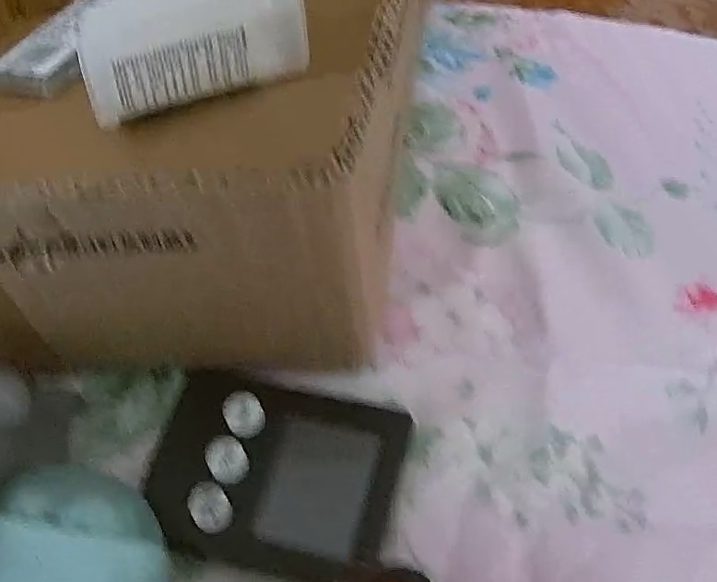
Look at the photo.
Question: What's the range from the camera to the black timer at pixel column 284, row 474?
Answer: about 6.8 inches

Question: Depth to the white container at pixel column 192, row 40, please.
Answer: about 9.3 inches

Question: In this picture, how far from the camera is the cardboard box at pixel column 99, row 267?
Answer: about 6.4 inches

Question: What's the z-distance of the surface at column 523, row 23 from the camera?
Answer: about 12.6 inches

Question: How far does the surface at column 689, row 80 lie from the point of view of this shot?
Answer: about 11.3 inches

